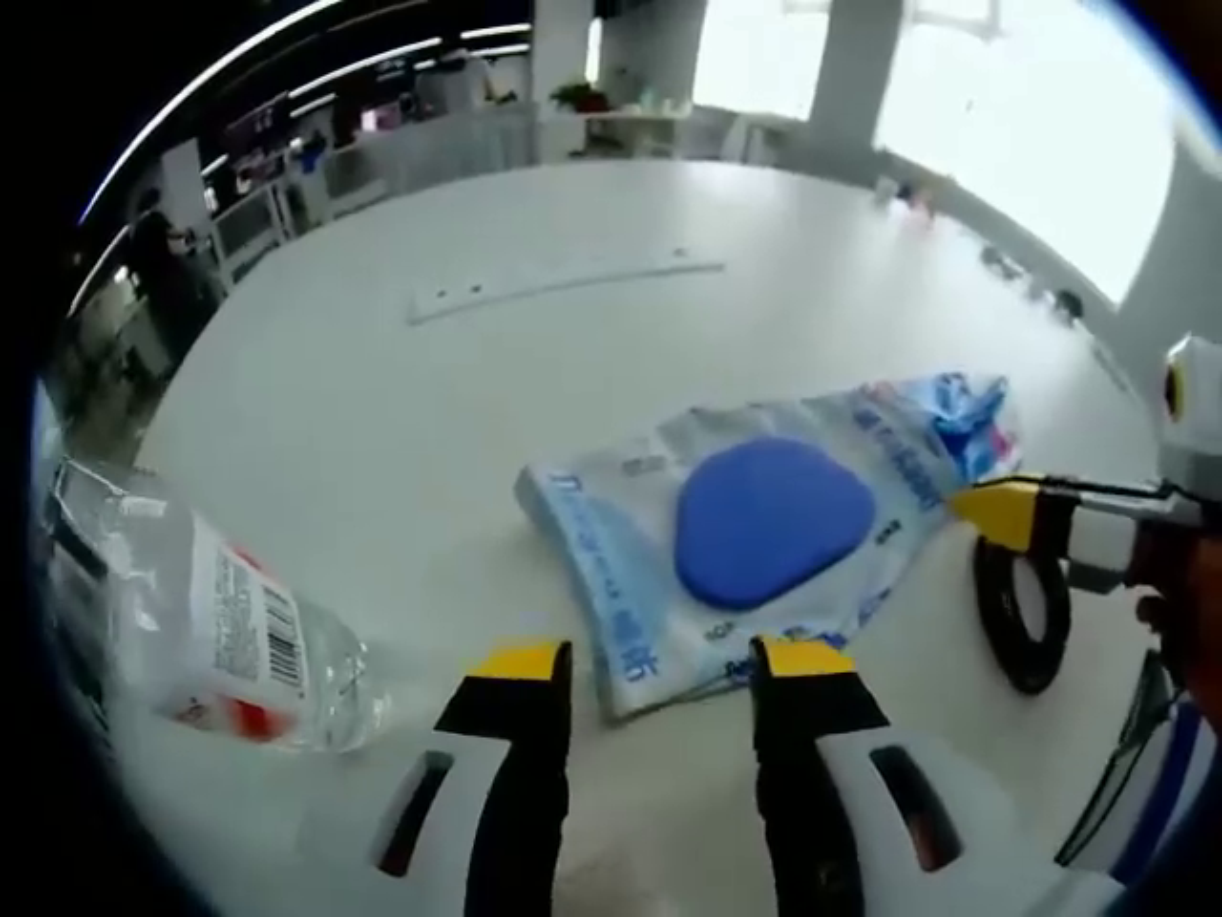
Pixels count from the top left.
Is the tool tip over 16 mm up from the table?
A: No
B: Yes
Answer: B
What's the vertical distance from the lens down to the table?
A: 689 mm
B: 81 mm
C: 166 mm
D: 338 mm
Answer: C
